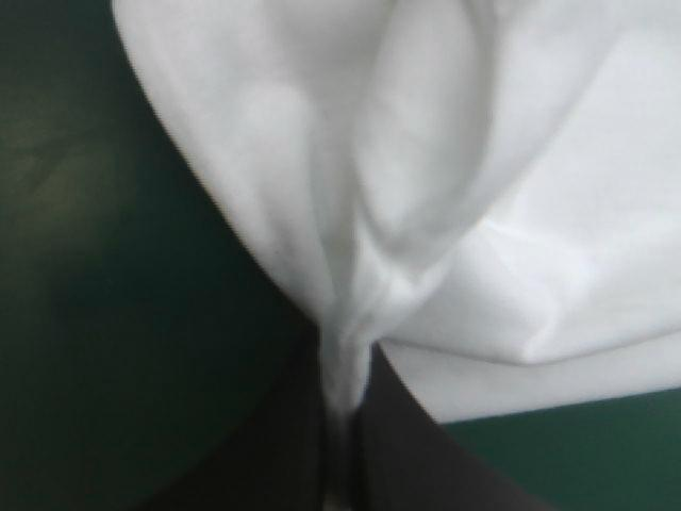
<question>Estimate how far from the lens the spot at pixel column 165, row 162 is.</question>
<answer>About 9.8cm</answer>
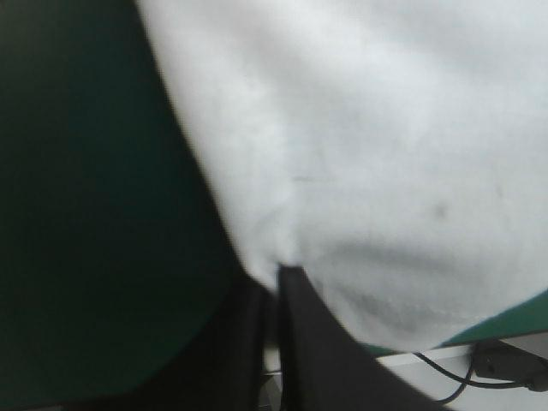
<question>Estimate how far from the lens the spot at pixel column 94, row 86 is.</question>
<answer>About 8.2cm</answer>
